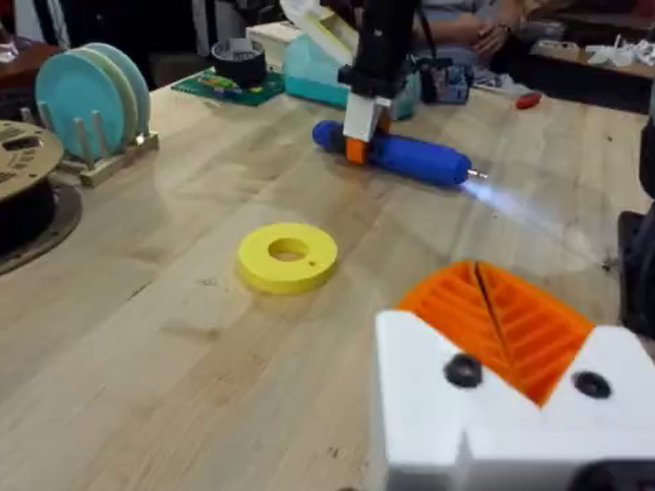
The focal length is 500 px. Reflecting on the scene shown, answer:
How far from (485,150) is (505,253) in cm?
24.4

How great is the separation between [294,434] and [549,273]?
0.29 metres

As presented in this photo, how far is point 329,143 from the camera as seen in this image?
2.094ft

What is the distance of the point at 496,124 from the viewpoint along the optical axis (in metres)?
0.76

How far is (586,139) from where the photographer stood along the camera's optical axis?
72.7 centimetres

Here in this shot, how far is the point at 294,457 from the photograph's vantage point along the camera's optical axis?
30.6 centimetres

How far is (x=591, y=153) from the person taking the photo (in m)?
0.69

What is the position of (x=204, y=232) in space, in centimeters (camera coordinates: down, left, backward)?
(-1.3, 12.2, -50.1)

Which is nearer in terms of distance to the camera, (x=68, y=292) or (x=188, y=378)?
(x=188, y=378)

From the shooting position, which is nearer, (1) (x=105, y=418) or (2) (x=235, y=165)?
(1) (x=105, y=418)

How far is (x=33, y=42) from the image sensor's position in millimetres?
1409

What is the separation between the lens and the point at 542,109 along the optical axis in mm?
826

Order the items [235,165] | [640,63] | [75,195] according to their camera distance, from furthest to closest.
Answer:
[640,63] → [235,165] → [75,195]

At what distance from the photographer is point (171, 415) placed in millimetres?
330

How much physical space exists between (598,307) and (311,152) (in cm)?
39.2

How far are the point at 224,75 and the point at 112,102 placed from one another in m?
0.28

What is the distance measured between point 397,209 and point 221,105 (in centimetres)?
38.7

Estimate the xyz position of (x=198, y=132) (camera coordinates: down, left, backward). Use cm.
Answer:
(-15.5, 17.7, -69.8)

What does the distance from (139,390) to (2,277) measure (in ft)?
0.62

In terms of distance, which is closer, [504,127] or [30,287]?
[30,287]

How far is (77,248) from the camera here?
0.47 meters

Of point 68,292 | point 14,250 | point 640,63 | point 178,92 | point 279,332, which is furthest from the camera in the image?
point 640,63

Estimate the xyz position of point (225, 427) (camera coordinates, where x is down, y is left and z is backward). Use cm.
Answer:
(11.7, 6.5, -32.2)
